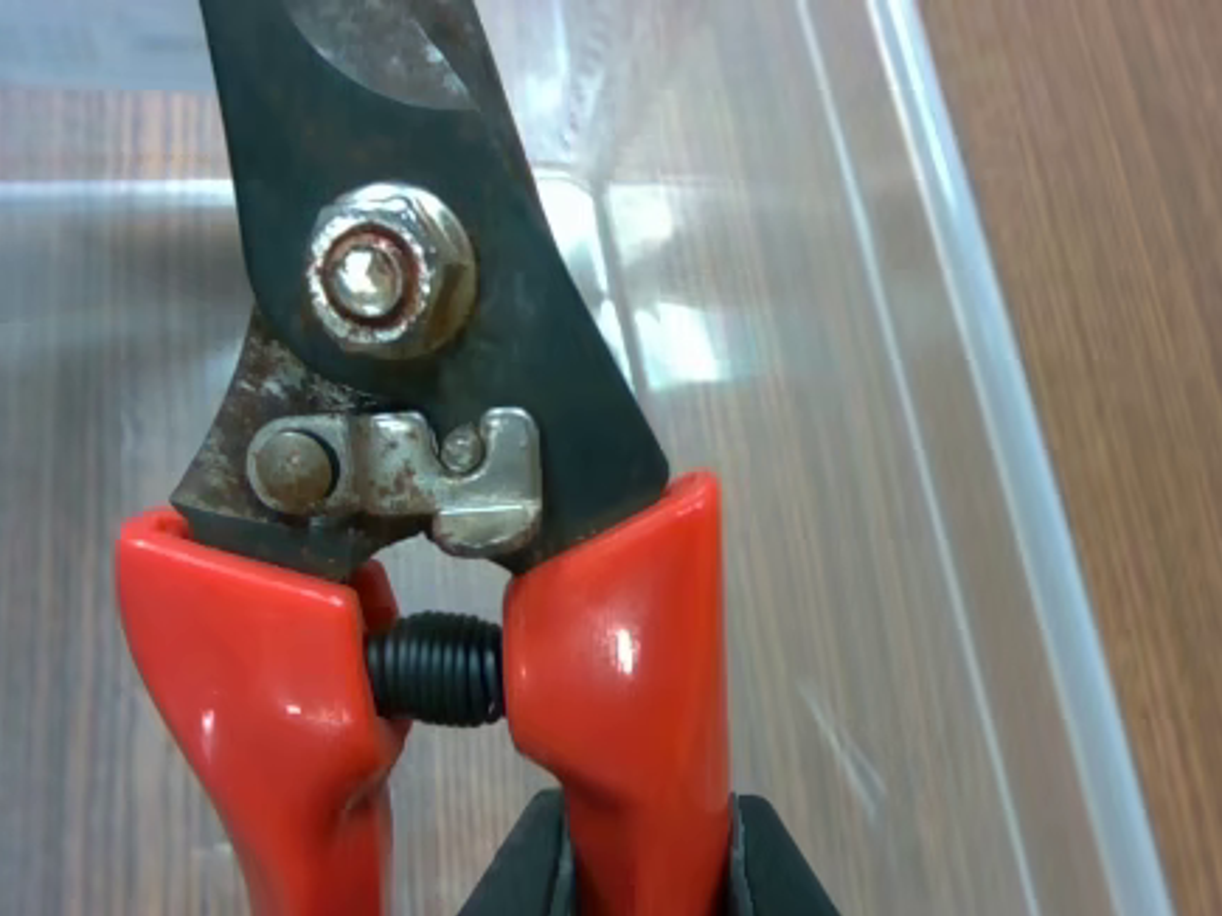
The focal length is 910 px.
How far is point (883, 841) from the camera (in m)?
0.199
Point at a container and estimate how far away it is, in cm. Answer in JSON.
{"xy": [7, 290], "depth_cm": 17.0}
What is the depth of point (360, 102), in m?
0.065
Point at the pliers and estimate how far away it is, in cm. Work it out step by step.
Position in the image: (431, 411)
Endpoints: (133, 649), (666, 462)
Size in the image = sqrt((666 - 133)**2 + (649 - 462)**2) = 565 px
Physical size ~ 4.5 cm
Depth = focal length * physical size / size in the image = 910 * 4.5 / 565 = 7.2 cm
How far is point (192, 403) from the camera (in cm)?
17.6
